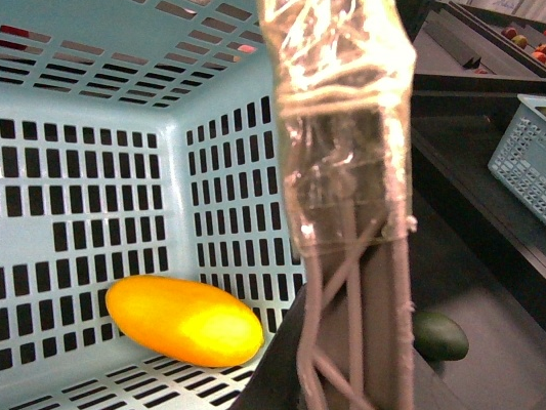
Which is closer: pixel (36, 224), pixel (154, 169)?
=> Pixel (36, 224).
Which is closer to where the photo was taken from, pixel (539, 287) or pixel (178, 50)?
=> Pixel (178, 50).
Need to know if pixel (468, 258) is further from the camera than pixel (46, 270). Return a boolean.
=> True
